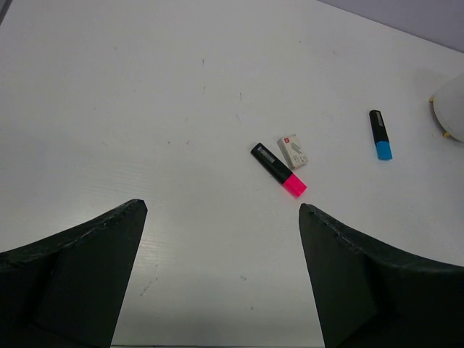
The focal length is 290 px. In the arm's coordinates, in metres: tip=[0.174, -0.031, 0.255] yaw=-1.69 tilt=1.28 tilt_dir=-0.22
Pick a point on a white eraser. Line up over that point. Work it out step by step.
White eraser: pixel (295, 157)
Spot straight below the gripper: (168, 256)
Offset right in the picture ≈ 0.187 m
Offset up in the picture ≈ 0.160 m
Picture right, in the arm's axes = (cos(yaw), sin(yaw)) = (cos(-1.69), sin(-1.69)) = (-0.119, -0.993)
Picture up, in the arm's axes = (-sin(yaw), cos(yaw)) = (0.993, -0.119)
Move = offset right × picture right + offset up × picture up = 0.187 × (-0.119, -0.993) + 0.160 × (0.993, -0.119) = (0.137, -0.205) m
Target = tip + move = (0.174, -0.031) + (0.137, -0.205) = (0.311, -0.236) m
Length of the move = √(0.137² + (-0.205)²) = 0.247 m
Lined up before moving (within 0.02 m)? 0.247 ≥ 0.02, so no
